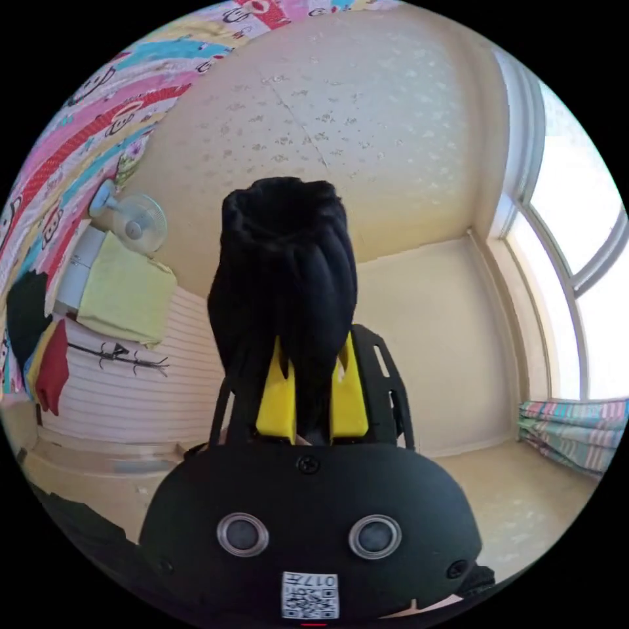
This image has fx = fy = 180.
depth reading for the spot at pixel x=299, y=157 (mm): 1111
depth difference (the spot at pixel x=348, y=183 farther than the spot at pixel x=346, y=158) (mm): 216
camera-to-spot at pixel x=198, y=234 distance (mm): 1672
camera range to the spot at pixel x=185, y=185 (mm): 1123
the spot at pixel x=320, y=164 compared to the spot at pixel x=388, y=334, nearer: spot at pixel x=320, y=164
